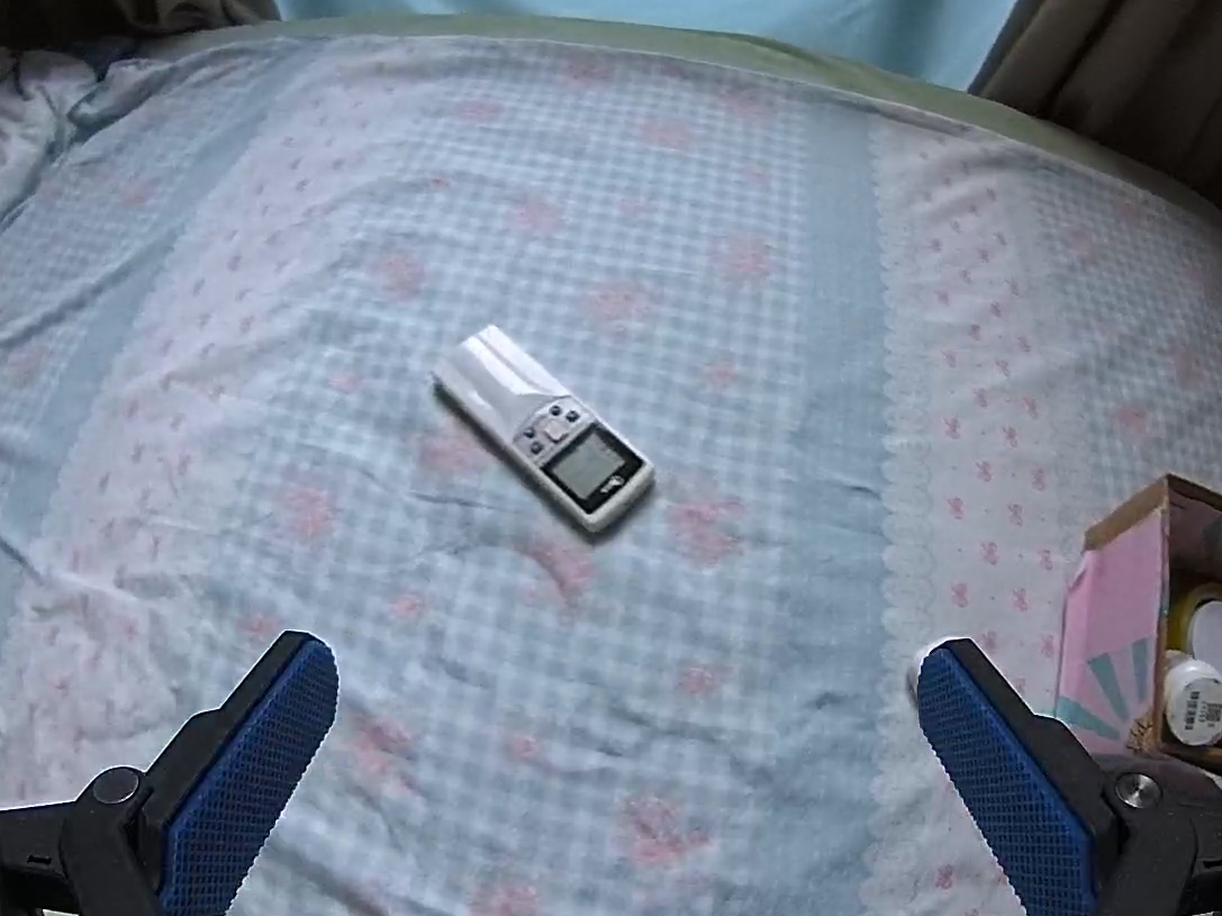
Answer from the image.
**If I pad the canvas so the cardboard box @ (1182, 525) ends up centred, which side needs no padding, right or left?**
left

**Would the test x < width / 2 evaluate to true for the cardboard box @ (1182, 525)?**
no

